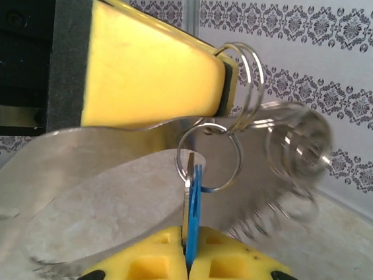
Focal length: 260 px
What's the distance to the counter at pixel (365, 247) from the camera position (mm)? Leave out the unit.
458

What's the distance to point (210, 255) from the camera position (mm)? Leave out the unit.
70

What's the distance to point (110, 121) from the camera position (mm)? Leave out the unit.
71

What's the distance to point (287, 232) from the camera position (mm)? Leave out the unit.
484

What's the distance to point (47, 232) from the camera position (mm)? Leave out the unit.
468

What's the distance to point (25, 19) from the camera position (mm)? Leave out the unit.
100

